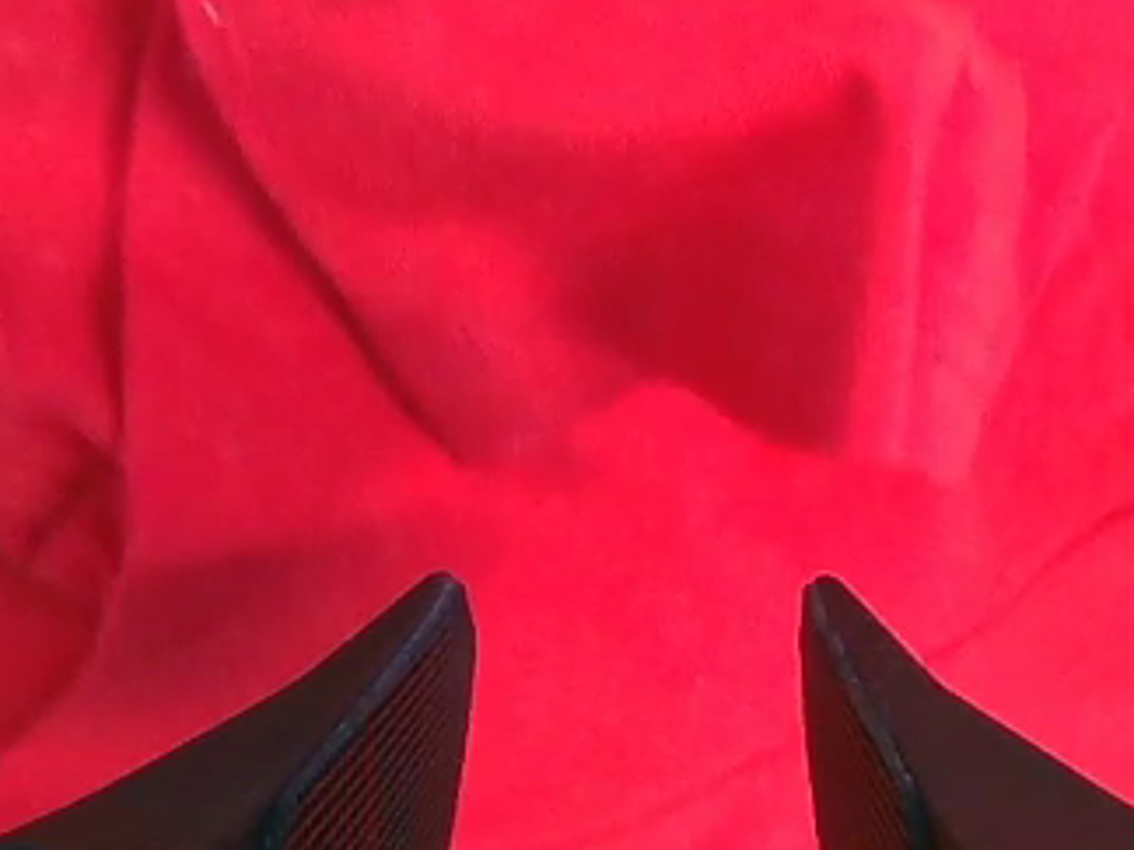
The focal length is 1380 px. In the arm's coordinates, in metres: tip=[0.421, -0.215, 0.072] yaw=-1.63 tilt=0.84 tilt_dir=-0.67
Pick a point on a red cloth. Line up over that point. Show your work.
Red cloth: at (120, 250)
Going straight down, the gripper lands at: (464, 514)
Offset right in the picture ≈ -0.041 m
Offset up in the picture ≈ 0.039 m
Picture right, in the arm's axes = (cos(yaw), sin(yaw)) = (cos(-1.63), sin(-1.63)) = (-0.059, -0.998)
Picture up, in the arm's axes = (-sin(yaw), cos(yaw)) = (0.998, -0.059)
Move = offset right × picture right + offset up × picture up = -0.041 × (-0.059, -0.998) + 0.039 × (0.998, -0.059) = (0.041, 0.039) m
New position = tip + move = (0.421, -0.215) + (0.041, 0.039) = (0.462, -0.176) m
Length of the move = √(0.041² + 0.039²) = 0.057 m
Lined up before moving (within 0.02 m)? 0.057 ≥ 0.02, so no
